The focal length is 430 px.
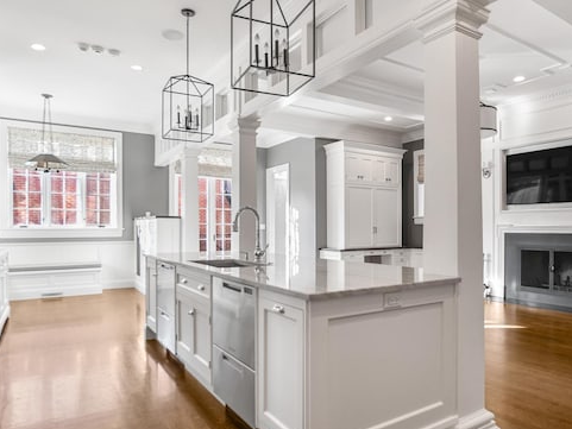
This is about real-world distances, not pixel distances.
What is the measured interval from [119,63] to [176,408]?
415 cm

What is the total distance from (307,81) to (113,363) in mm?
2827

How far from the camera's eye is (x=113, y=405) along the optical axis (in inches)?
111

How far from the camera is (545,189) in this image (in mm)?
5716

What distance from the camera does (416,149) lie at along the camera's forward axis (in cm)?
761

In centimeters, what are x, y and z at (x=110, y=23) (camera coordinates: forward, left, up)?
(422, 167, 183)

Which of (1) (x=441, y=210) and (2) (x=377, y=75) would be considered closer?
(1) (x=441, y=210)

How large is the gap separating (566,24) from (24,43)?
17.6ft

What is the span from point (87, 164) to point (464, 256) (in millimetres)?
7440

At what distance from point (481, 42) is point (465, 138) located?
2474 mm

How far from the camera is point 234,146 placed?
4763 millimetres

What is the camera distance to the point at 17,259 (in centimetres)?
748

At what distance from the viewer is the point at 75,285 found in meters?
7.32

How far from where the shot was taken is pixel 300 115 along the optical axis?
6674mm

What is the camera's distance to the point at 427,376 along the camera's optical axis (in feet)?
6.89

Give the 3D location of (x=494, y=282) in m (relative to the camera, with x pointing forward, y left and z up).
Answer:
(6.31, -3.15, -1.02)

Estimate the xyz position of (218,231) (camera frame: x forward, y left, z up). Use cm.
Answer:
(894, 138, -34)

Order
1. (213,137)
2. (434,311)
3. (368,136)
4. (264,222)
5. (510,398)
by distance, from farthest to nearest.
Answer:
(264,222), (368,136), (213,137), (510,398), (434,311)

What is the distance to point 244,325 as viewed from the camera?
2321 millimetres

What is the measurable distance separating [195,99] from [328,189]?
8.68 feet

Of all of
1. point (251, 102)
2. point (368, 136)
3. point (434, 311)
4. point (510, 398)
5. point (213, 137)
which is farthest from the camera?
point (368, 136)

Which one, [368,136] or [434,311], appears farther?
[368,136]

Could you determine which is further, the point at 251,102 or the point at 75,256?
the point at 75,256
